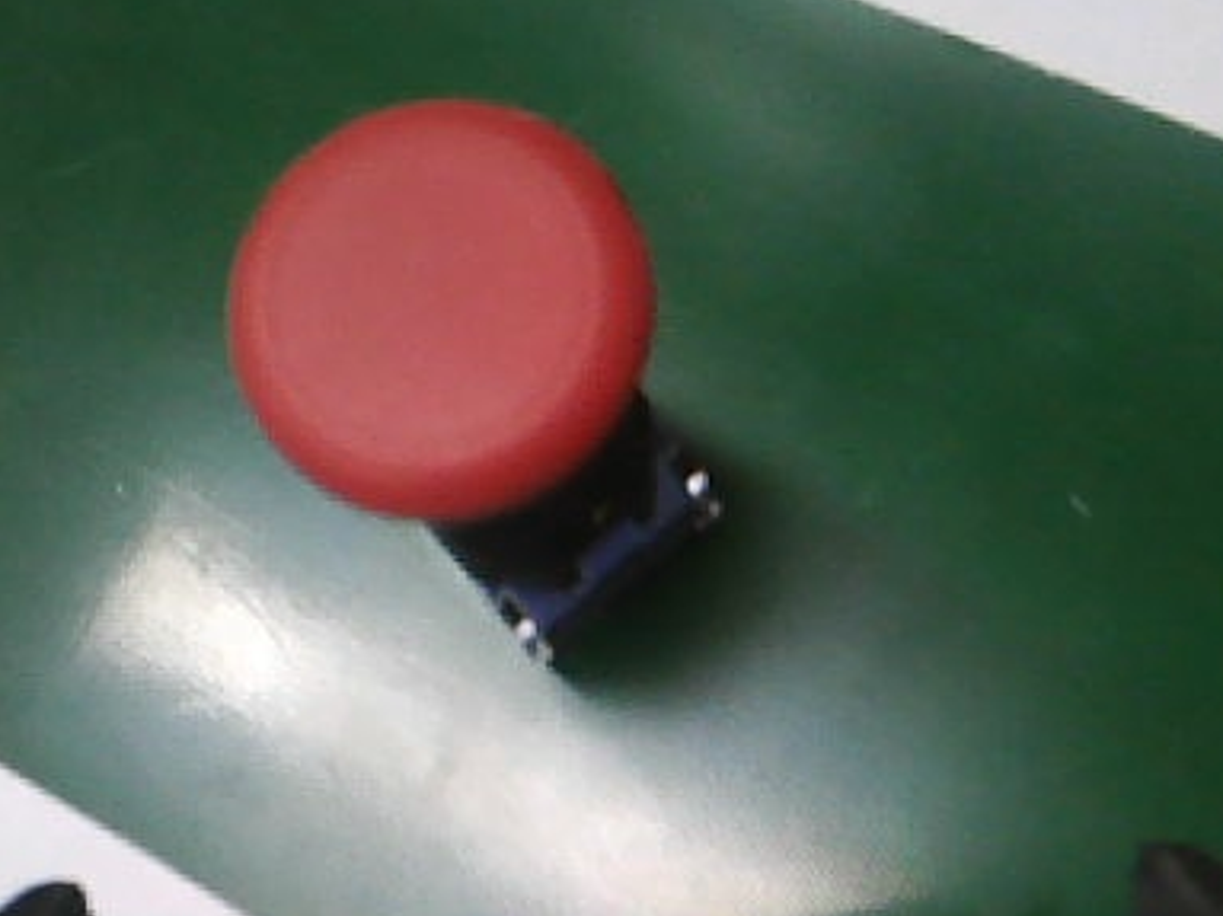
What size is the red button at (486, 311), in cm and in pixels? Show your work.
Actual size: about 3.6 cm
Opposite edges: (231, 311), (653, 311)
Size in the image = 653 - 231 = 422 px
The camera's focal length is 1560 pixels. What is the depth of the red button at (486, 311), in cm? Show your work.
Depth = focal length * actual size / size in the image = 1560 * 3.6 / 422 = 13.3 cm
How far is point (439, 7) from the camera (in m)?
0.230
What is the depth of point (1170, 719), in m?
0.192
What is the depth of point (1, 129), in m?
0.236
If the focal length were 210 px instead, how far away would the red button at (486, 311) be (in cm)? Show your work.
Depth = focal length * actual size / size in the image = 210 * 3.6 / 422 = 1.8 cm
